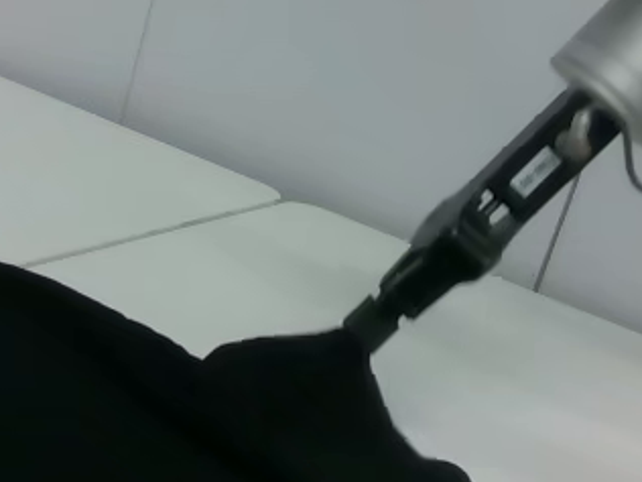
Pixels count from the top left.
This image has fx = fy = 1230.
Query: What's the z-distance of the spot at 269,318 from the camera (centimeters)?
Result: About 71.3 cm from the camera.
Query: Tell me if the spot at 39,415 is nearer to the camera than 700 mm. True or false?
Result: True.
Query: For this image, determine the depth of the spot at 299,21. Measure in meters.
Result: Looks like 1.006 m.
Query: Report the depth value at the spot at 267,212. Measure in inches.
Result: About 37.1 in.
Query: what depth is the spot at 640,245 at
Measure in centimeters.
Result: Somewhere near 94.2 cm.
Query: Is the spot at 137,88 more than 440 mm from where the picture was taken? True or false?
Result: True.
